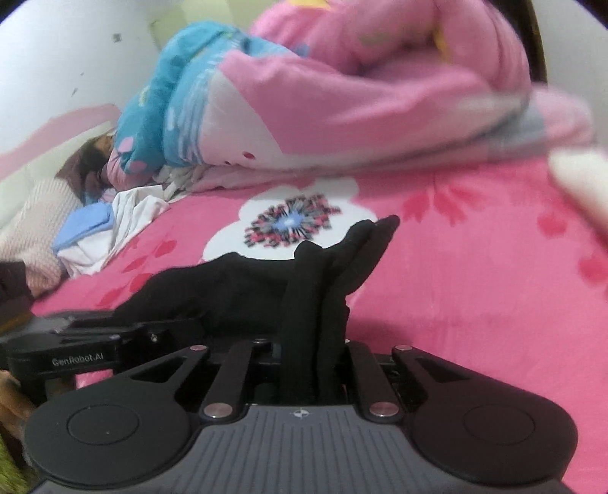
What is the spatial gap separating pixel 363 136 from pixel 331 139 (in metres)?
0.042

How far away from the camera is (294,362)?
0.285ft

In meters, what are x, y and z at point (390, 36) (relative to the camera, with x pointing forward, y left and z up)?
(0.323, -0.136, 0.351)

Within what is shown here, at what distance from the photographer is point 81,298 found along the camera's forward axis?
1.290ft

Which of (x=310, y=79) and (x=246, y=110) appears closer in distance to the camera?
(x=310, y=79)

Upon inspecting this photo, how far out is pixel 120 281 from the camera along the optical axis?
1.315 ft

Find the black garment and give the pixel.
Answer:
(323, 274)

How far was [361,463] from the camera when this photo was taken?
0.131ft

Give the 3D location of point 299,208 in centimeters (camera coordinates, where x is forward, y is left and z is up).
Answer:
(40.1, 0.4, 7.6)

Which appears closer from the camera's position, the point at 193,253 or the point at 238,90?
the point at 238,90

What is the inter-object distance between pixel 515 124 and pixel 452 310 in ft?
1.216

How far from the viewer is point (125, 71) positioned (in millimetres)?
1359

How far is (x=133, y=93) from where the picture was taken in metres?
1.457

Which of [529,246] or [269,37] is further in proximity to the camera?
[269,37]

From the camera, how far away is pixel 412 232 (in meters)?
0.284

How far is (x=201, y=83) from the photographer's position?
1.266ft

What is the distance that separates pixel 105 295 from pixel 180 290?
29.9 cm

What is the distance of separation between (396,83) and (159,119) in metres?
0.560
